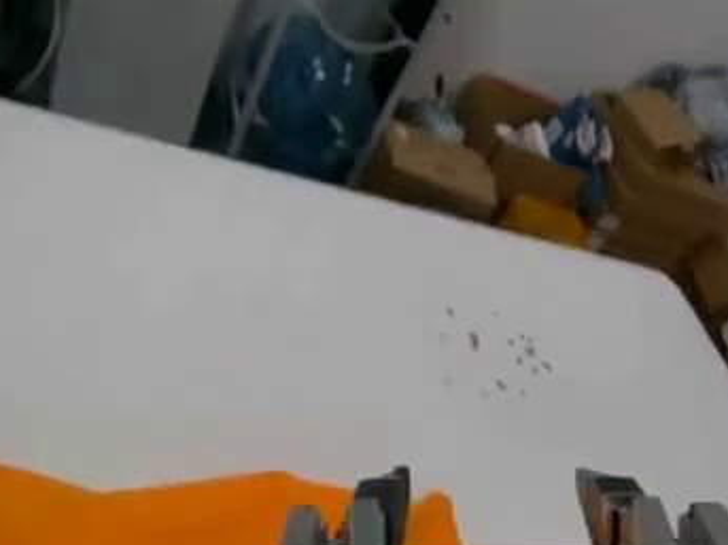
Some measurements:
Find the depth of the spot at column 264, row 30. Use m. Round it.
Answer: 1.73 meters
Less than 1.1 meters between the lens and the spot at column 249, row 289?
Answer: yep
The spot at column 673, row 200 and the spot at column 584, row 28: distance? Use m. Round it.
Answer: 0.60 meters
Report the point-to-point distance between the spot at column 264, row 30 and the spot at column 378, row 391. Use m. Round it.
Answer: 1.45 meters
What's the distance between the spot at column 249, row 289 and the spot at column 26, row 393? Use m. Round it.
Answer: 0.15 meters
Identify the one closer to the camera: the spot at column 378, row 391 or the spot at column 26, row 393.
Answer: the spot at column 26, row 393
Which is further into the scene, the spot at column 96, row 524 or the spot at column 673, row 200?
Answer: the spot at column 673, row 200
